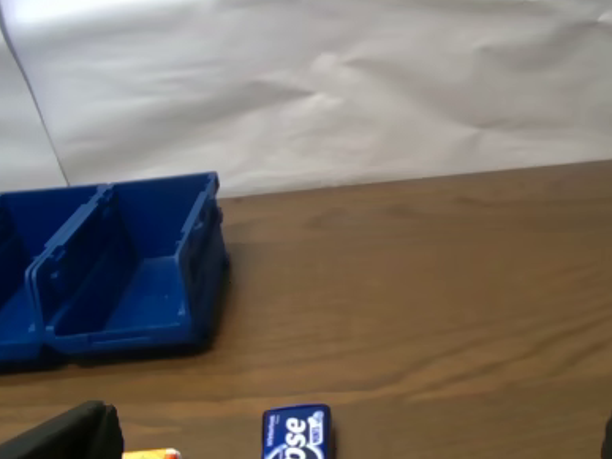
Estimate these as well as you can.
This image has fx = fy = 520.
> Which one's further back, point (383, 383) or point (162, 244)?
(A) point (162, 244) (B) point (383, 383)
A
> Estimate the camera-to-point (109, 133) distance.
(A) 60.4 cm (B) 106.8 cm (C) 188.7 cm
A
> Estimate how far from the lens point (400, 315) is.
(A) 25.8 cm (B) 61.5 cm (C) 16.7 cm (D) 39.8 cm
D
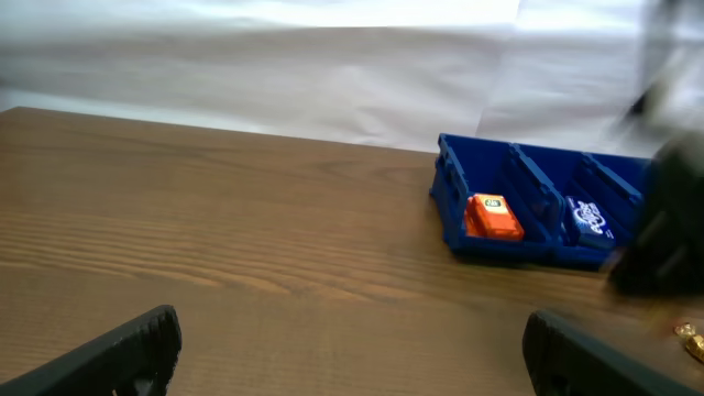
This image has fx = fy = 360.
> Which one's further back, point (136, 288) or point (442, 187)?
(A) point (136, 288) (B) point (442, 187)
B
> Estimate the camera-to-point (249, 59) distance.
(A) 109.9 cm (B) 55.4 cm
B
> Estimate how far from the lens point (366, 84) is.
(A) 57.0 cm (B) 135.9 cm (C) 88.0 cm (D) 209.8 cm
A
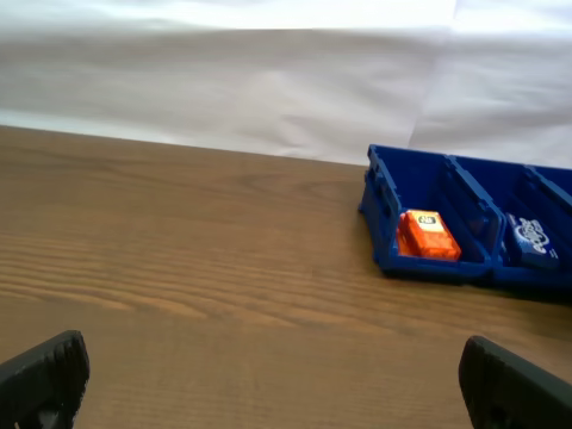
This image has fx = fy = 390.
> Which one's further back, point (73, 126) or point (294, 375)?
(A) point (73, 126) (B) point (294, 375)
A
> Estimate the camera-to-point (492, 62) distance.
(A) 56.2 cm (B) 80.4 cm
A
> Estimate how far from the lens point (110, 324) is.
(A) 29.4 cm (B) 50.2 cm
A
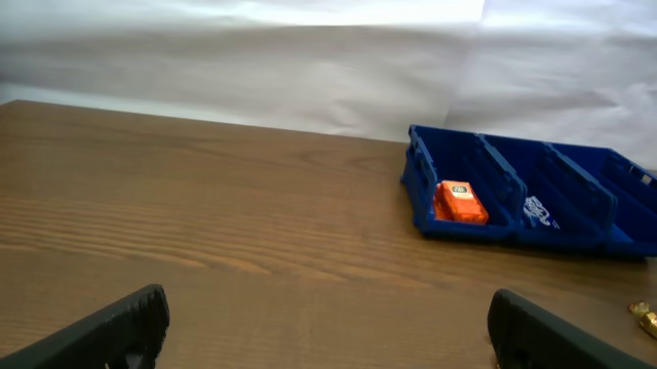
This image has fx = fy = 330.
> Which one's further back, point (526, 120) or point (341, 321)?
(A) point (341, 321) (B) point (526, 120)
B
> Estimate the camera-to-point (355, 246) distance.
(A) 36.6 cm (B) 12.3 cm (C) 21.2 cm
A
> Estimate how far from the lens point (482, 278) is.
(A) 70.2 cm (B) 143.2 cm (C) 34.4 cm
C
